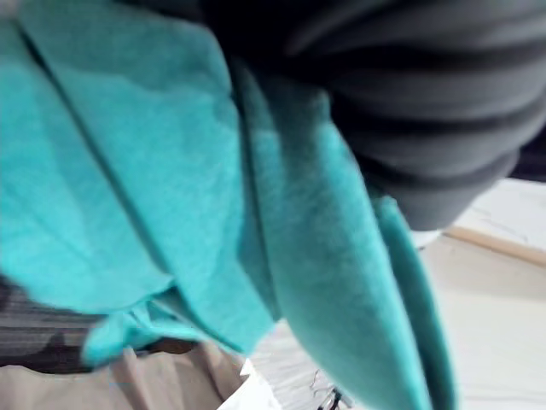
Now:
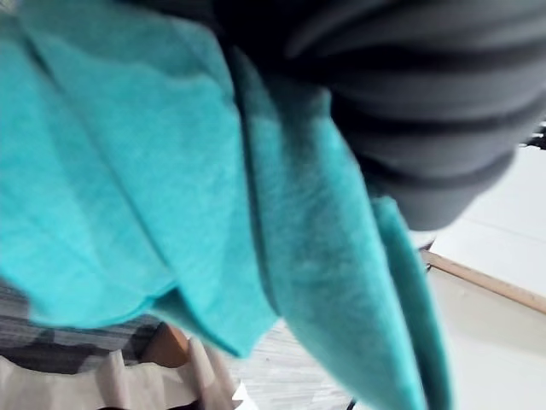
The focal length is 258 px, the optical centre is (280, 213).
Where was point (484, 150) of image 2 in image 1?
on the gripper
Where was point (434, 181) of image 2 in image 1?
on the gripper
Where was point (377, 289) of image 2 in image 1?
moved
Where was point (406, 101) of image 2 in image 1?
on the gripper
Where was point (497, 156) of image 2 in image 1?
on the gripper
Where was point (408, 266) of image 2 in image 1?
on the gripper
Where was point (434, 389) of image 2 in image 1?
on the gripper
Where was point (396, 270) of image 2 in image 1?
on the gripper
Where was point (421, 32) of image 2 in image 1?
on the gripper
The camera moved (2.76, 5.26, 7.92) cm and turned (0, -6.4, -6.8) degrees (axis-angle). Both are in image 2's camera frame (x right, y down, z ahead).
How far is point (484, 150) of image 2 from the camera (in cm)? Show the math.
In image 1: it moves with the camera, so can't triangulate
Depth ≈ 5.9 cm
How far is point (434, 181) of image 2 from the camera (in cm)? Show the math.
In image 1: it moves with the camera, so can't triangulate
Depth ≈ 6.5 cm
